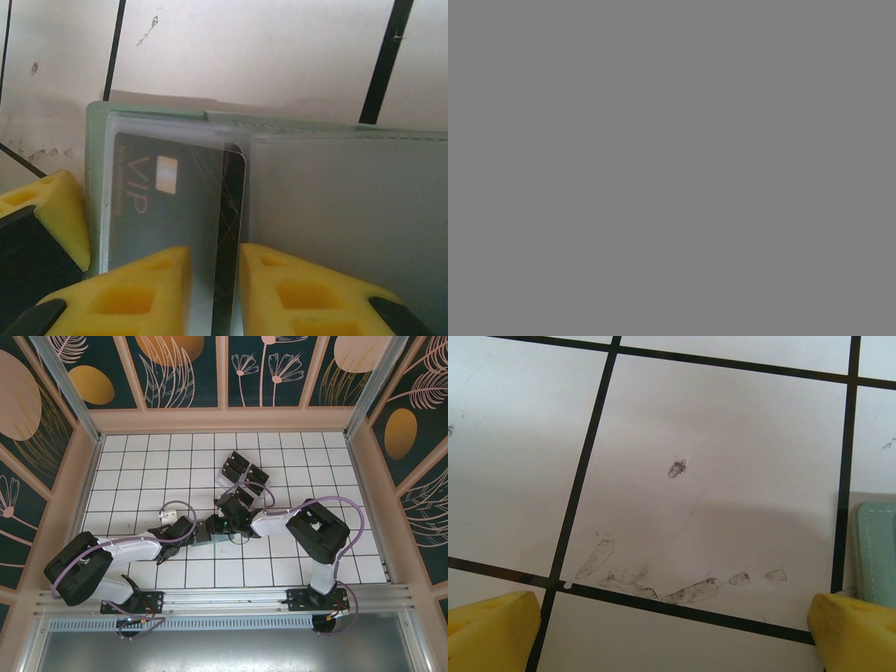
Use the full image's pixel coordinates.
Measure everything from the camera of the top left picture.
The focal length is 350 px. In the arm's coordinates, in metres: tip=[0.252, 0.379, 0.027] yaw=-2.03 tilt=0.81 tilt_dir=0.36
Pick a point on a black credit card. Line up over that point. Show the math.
Black credit card: at (229, 202)
Where the gripper would land: (234, 255)
Gap right in the image: about -0.001 m
Gap up in the image: about 0.015 m
Image right, in the arm's axes = (cos(yaw), sin(yaw)) = (cos(-2.03), sin(-2.03)) = (-0.443, -0.896)
Image up, in the arm's axes = (-sin(yaw), cos(yaw)) = (0.896, -0.443)
Move = gap right * image right + gap up * image up = -0.001 * (-0.443, -0.896) + 0.015 * (0.896, -0.443) = (0.014, -0.006) m
Goal = tip + move = (0.252, 0.379) + (0.014, -0.006) = (0.266, 0.373) m
Distance to move = sqrt(0.014^2 + (-0.006)^2) = 0.015 m
Already lined up (within 0.02 m)? 0.015 < 0.02, so yes
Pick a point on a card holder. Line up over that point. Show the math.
Card holder: at (151, 112)
Where the gripper would land: (234, 255)
Gap right in the image: about -0.029 m
Gap up in the image: about 0.044 m
Image right, in the arm's axes = (cos(yaw), sin(yaw)) = (cos(-2.03), sin(-2.03)) = (-0.443, -0.896)
Image up, in the arm's axes = (-sin(yaw), cos(yaw)) = (0.896, -0.443)
Move = gap right * image right + gap up * image up = -0.029 * (-0.443, -0.896) + 0.044 * (0.896, -0.443) = (0.052, 0.006) m
Goal = tip + move = (0.252, 0.379) + (0.052, 0.006) = (0.304, 0.385) m
Distance to move = sqrt(0.052^2 + 0.006^2) = 0.052 m
Already lined up (within 0.02 m)? 0.052 >= 0.02, so no
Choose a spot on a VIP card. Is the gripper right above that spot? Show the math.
VIP card: at (156, 202)
Where the gripper would land: (234, 255)
Gap right in the image: about -0.030 m
Gap up in the image: about 0.013 m
Image right, in the arm's axes = (cos(yaw), sin(yaw)) = (cos(-2.03), sin(-2.03)) = (-0.443, -0.896)
Image up, in the arm's axes = (-sin(yaw), cos(yaw)) = (0.896, -0.443)
Move = gap right * image right + gap up * image up = -0.030 * (-0.443, -0.896) + 0.013 * (0.896, -0.443) = (0.025, 0.021) m
Goal = tip + move = (0.252, 0.379) + (0.025, 0.021) = (0.277, 0.400) m
Distance to move = sqrt(0.025^2 + 0.021^2) = 0.033 m
Lined up (within 0.02 m)? 0.033 >= 0.02, so no
